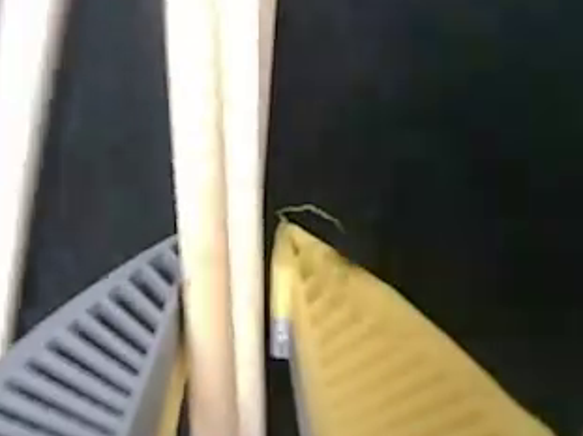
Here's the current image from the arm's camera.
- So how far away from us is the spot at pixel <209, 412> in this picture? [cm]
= 12.7
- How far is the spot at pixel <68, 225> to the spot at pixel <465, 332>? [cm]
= 6.0
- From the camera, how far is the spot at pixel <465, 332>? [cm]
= 13.0
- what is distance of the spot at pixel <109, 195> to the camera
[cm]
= 11.9
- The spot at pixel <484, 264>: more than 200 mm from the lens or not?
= No.
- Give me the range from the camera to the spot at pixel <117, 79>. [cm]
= 11.1
